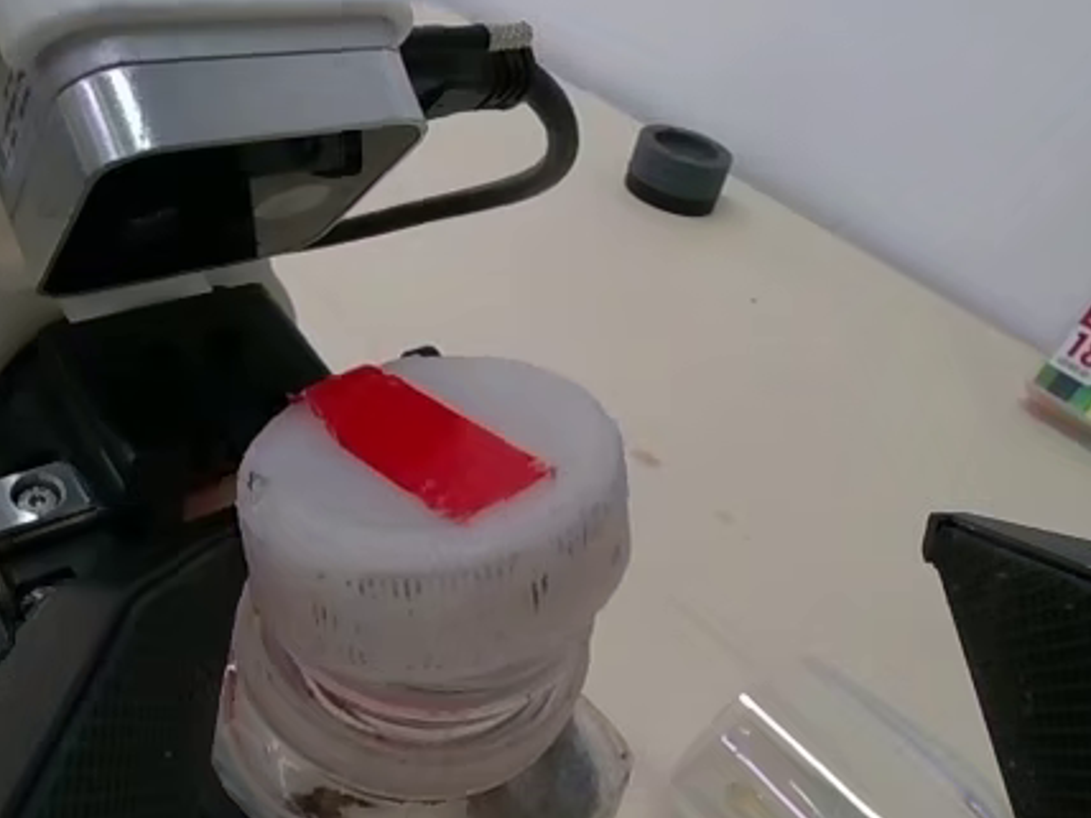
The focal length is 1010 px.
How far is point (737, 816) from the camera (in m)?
0.28
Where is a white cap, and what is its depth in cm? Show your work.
Position in the image: (434, 508)
Endpoints: (243, 526), (628, 526)
Size in the image = 628 − 243 = 385 px
Physical size ≈ 3.9 cm
Depth = focal length × physical size / size in the image = 1010 × 3.9 / 385 = 10.2 cm
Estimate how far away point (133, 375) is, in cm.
14.3
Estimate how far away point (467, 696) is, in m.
0.10
